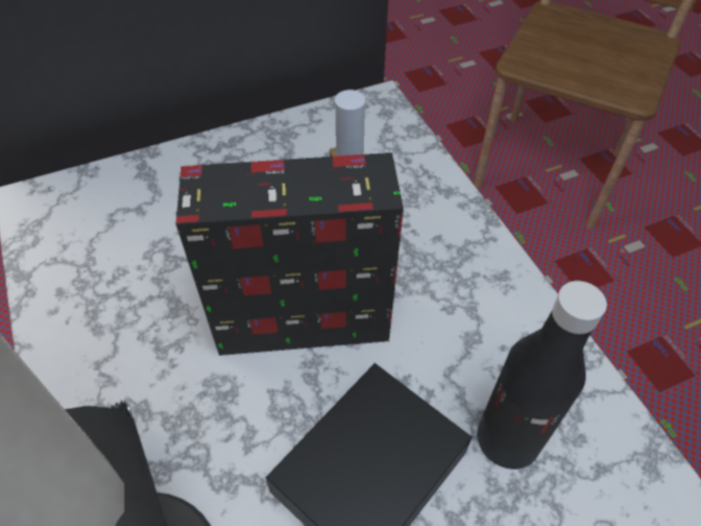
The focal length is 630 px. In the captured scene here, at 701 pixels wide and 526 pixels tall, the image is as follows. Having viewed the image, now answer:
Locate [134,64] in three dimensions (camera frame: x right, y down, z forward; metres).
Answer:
(-0.273, -0.250, 0.788)

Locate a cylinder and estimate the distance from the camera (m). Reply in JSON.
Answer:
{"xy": [349, 122], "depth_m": 0.579}

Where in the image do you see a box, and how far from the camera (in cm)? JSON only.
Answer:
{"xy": [369, 457], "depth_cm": 53.5}

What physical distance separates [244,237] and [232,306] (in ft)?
0.323

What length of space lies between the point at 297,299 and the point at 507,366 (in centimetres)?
19.8

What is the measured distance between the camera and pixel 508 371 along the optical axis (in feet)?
1.565

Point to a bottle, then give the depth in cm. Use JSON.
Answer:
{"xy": [540, 380], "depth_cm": 45.3}

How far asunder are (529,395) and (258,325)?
0.263 metres

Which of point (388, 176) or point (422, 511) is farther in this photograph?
point (422, 511)

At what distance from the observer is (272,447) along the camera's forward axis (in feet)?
1.912

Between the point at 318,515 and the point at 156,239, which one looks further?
the point at 156,239

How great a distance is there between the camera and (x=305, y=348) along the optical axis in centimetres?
64.4

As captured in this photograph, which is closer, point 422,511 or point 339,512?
point 339,512

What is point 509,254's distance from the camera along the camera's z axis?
28.47 inches

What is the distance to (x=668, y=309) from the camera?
1806 millimetres

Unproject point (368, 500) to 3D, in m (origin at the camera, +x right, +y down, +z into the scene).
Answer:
(0.015, 0.194, 0.513)

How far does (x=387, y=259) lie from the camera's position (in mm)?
538

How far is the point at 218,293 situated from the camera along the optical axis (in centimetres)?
55.4

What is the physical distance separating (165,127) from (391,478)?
1.936 feet

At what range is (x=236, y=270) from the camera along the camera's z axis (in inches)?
20.87
